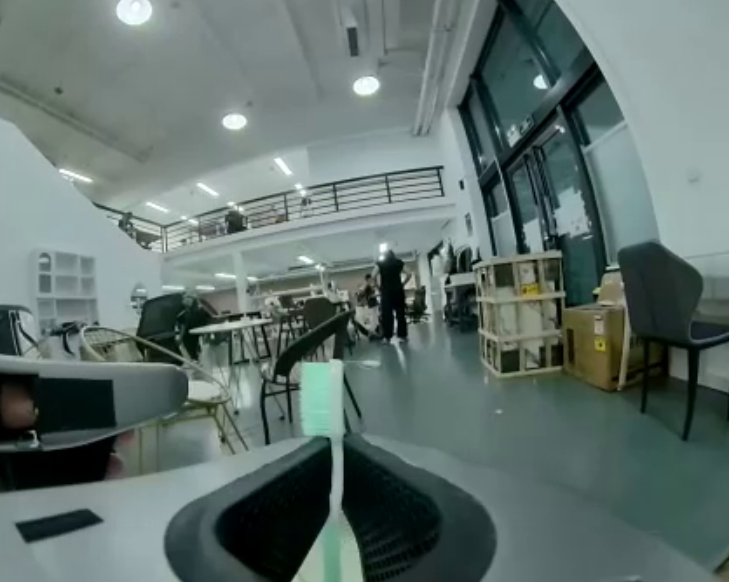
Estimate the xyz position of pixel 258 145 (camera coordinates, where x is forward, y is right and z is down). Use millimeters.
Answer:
(5688, -2506, -3591)

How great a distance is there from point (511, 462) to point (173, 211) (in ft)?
29.918

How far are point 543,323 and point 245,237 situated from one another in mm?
5835

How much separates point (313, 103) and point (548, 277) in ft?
19.550

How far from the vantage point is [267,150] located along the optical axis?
5.735m

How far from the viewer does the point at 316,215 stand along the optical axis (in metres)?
5.689

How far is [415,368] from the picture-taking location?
7.822 feet

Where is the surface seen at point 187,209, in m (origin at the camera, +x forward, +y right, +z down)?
(6.635, -5.165, -2.466)

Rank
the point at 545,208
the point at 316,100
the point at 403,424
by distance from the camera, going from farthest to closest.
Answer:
the point at 316,100
the point at 545,208
the point at 403,424

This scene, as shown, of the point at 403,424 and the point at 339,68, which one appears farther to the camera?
the point at 339,68

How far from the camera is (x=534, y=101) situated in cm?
270.5

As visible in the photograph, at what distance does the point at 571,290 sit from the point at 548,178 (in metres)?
1.387

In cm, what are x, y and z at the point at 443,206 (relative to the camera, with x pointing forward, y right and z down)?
(547.4, 171.0, -181.5)

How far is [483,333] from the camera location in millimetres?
2129

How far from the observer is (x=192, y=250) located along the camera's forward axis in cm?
569.2

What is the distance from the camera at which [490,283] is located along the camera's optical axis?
186.9cm

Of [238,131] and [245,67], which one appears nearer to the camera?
[245,67]

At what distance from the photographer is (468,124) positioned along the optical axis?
4.600 metres

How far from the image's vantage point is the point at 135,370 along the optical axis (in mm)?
95

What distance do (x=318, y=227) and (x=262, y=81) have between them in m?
3.311

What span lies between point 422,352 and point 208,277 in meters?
6.019

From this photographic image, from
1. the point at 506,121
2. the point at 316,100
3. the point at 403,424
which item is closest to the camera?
the point at 403,424

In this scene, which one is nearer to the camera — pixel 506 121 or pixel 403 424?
pixel 403 424
